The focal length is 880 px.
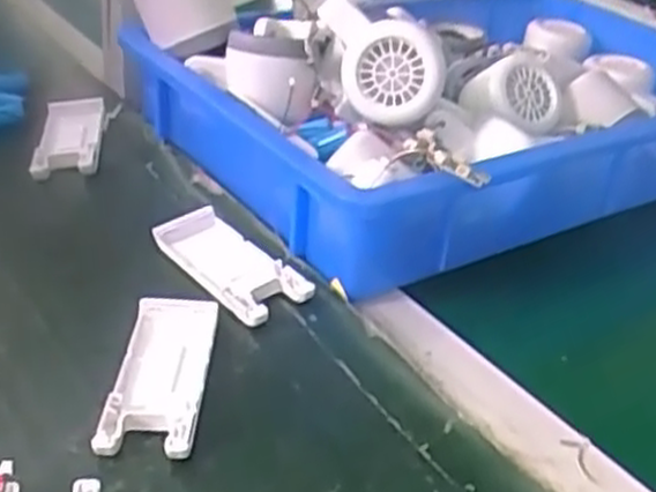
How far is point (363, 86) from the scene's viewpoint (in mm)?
494

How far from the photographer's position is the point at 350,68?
1.657 ft

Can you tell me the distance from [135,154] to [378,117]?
0.182 m

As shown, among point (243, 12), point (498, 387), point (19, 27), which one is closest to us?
point (498, 387)

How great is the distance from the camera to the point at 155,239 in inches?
19.80

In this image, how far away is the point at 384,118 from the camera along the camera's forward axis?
19.60 inches

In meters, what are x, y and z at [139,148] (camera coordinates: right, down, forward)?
(-0.125, -0.065, 0.589)

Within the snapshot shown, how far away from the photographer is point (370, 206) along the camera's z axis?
43.6cm

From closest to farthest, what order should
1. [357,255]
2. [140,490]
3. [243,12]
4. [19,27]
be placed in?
[140,490] < [357,255] < [243,12] < [19,27]

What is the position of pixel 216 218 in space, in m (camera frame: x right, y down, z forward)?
(-0.066, -0.016, 0.522)

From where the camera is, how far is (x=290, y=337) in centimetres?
45.3

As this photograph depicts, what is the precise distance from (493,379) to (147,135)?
29.9cm

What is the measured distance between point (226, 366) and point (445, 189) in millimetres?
142

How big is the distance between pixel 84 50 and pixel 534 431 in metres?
0.566

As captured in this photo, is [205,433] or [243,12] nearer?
[205,433]

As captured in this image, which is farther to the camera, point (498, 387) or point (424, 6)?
point (424, 6)

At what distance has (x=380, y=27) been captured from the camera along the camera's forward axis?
484 millimetres

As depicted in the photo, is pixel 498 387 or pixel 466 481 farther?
pixel 498 387

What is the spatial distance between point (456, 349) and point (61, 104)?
0.351 meters

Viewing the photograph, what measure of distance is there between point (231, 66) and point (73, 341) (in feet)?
0.717

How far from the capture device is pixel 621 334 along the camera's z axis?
28.58 inches

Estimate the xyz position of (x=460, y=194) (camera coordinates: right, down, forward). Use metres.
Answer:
(0.070, -0.027, 0.464)

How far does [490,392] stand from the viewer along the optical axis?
0.421 metres
